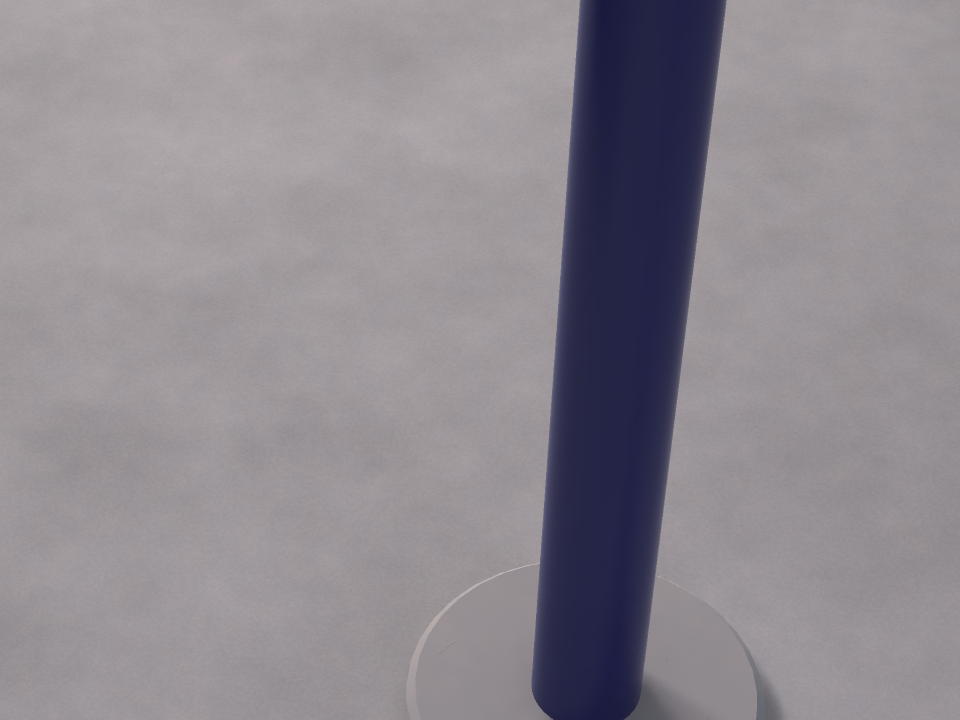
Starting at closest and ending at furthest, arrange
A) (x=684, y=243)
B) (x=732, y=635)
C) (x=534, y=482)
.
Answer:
(x=684, y=243) < (x=732, y=635) < (x=534, y=482)

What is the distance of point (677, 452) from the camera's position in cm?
56.8

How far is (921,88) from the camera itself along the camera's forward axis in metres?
0.700

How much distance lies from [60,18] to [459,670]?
315 mm

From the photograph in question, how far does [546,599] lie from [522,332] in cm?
14.7

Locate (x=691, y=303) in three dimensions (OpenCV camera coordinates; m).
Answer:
(0.061, -0.016, 0.615)

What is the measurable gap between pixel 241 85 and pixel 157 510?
191 mm

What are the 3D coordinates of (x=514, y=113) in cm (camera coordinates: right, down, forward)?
(1.1, -7.8, 68.2)

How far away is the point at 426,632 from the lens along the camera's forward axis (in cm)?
51.0

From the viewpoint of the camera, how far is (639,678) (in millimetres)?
487

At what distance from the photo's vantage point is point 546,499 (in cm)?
45.4

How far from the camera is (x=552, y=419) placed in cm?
43.8

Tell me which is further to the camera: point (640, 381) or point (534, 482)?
point (534, 482)

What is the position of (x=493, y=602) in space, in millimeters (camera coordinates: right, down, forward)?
(3, 58, 516)

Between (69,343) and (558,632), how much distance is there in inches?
7.50

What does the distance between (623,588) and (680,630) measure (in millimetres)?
58

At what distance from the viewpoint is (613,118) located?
37.8cm

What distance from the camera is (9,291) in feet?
1.999

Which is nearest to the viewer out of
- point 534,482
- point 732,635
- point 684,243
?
point 684,243

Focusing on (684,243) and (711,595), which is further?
(711,595)

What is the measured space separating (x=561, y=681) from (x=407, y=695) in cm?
3.9

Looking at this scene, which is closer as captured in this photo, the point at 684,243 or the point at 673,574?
the point at 684,243

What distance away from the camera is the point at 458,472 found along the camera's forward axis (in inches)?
22.06
